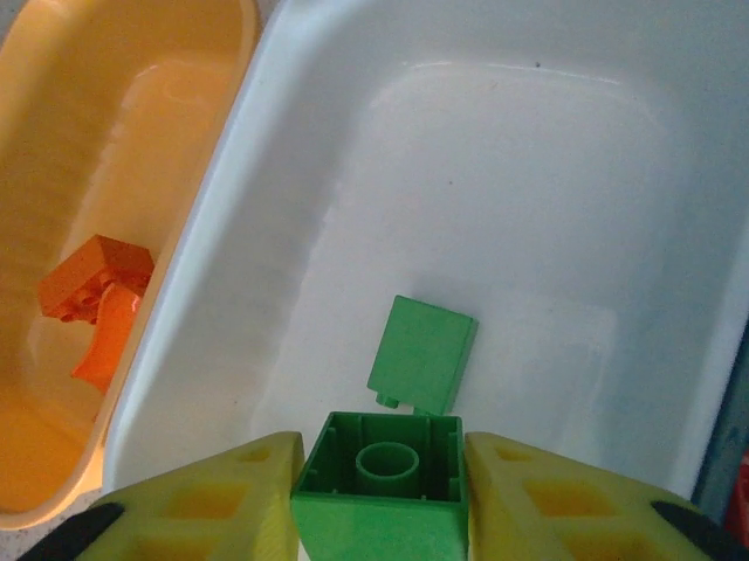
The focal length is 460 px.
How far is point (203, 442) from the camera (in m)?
0.188
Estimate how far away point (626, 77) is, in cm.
16.7
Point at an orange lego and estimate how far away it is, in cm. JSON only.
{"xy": [71, 291], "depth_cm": 22.5}
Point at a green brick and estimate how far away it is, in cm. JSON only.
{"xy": [427, 339], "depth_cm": 17.2}
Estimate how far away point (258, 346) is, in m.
0.204
